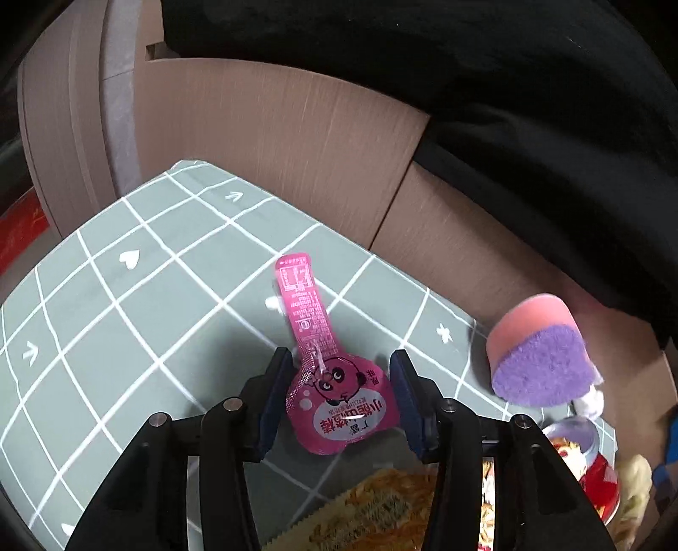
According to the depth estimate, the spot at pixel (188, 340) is 112 mm from the camera.
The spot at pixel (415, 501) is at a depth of 73 mm.
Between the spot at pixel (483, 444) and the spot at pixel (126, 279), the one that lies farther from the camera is the spot at pixel (126, 279).
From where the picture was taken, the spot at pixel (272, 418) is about 80 mm away.
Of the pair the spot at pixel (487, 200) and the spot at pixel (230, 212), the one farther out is the spot at pixel (230, 212).
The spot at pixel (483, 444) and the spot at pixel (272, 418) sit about 71 mm from each other.
